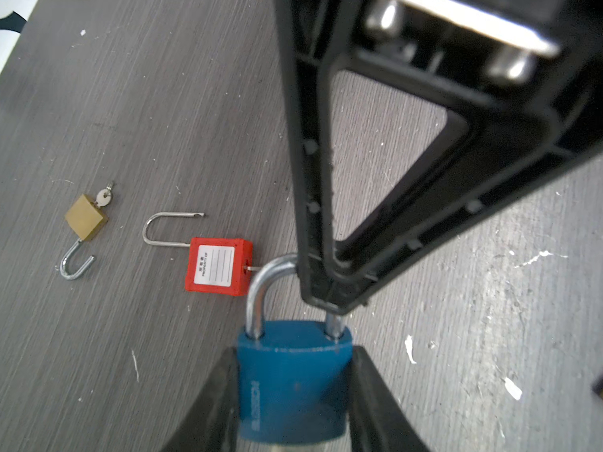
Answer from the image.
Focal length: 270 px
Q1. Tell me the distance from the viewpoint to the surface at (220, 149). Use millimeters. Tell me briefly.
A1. The surface at (220, 149) sits 242 millimeters from the camera.

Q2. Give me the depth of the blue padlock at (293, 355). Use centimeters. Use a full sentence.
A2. From the lens, the blue padlock at (293, 355) is about 8.4 centimeters away.

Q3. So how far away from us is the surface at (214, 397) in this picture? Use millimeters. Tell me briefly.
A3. The surface at (214, 397) sits 70 millimeters from the camera.

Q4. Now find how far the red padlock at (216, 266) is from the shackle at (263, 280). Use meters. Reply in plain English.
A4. Straight-line distance, the shackle at (263, 280) to the red padlock at (216, 266): 0.129 meters.

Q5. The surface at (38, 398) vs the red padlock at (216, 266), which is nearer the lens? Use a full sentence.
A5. Looking at the surface at (38, 398) and the red padlock at (216, 266), the camera sits closer to the red padlock at (216, 266).

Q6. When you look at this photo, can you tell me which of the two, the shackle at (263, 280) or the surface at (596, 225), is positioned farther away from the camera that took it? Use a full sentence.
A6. Comparing the shackle at (263, 280) with the surface at (596, 225), the object at greater depth is the surface at (596, 225).

